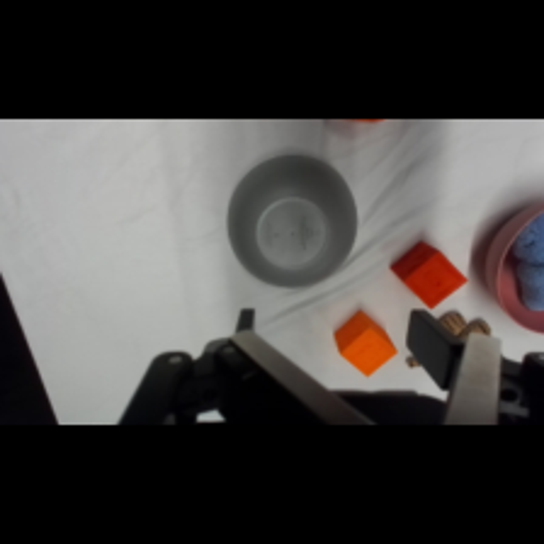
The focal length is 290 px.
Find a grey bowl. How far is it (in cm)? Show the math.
Pixel: (292, 219)
Endpoints: (292, 156), (292, 285)
Apparent size = 285 - 156 = 129 px
Physical size ≈ 15.9 cm
Depth = focal length · physical size / apparent size = 290 · 15.9 / 129 = 35.7 cm
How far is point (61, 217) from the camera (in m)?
0.406
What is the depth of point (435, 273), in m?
0.367
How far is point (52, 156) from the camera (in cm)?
38.2
